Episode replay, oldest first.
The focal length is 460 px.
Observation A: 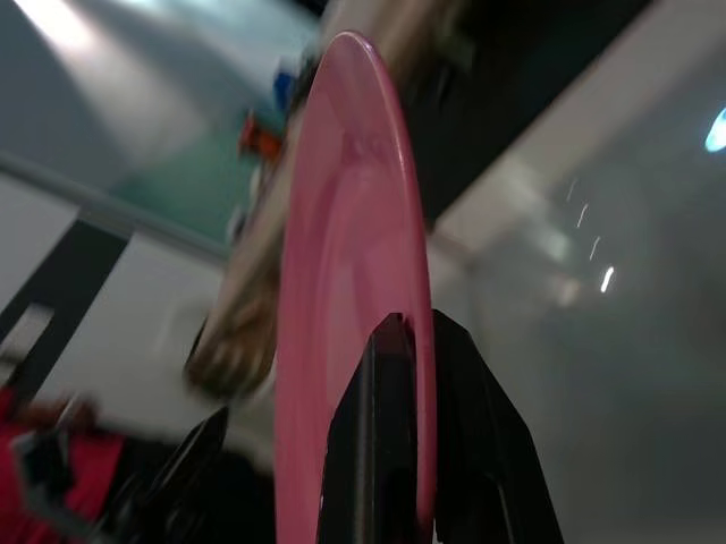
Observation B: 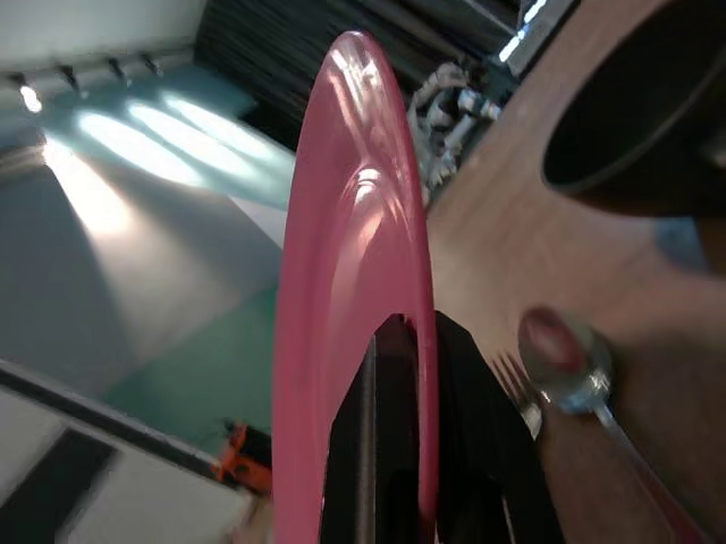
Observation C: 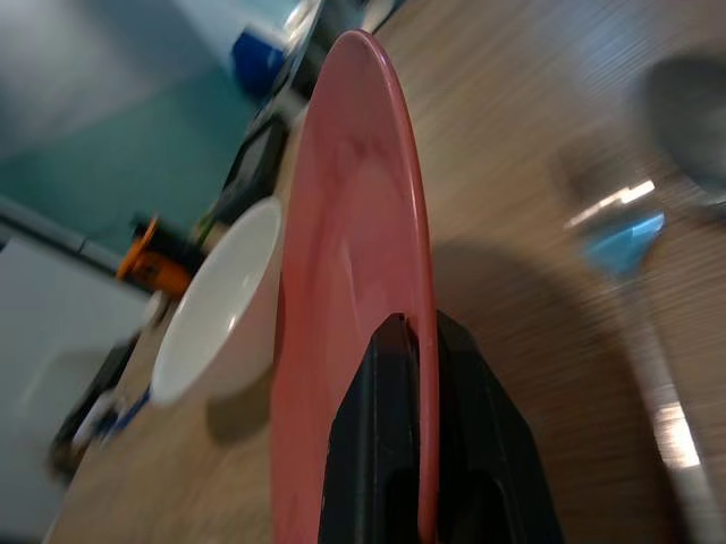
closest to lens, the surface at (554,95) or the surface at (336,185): The surface at (336,185)
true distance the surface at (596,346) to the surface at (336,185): 4 inches
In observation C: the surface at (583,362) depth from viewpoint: 6 inches
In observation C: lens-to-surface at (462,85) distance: 13 inches
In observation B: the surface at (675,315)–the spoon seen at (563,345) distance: 2 inches
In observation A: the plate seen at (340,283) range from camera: 7 inches
